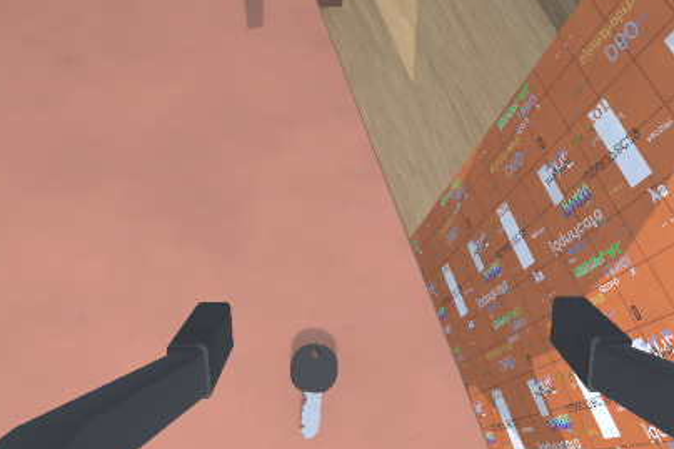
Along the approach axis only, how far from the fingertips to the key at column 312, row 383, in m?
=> 0.076 meters
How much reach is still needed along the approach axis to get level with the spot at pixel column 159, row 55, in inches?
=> 7.4 inches
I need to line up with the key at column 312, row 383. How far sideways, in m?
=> left: 0.028 meters
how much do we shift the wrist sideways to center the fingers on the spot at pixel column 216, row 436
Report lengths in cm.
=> left: 6.8 centimeters
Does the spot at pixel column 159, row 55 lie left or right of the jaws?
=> left
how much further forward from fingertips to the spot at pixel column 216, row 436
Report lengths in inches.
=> 2.3 inches
